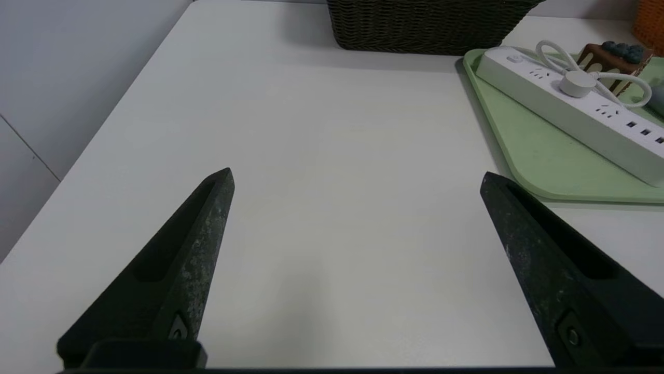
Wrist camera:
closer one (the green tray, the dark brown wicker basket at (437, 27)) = the green tray
